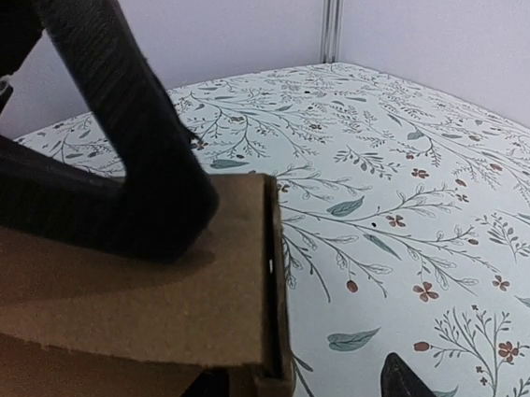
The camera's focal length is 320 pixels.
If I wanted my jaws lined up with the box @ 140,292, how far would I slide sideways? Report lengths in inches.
Left: 1.1 inches.
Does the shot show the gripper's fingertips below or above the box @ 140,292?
Below.
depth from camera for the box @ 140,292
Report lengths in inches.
About 1.9 inches.
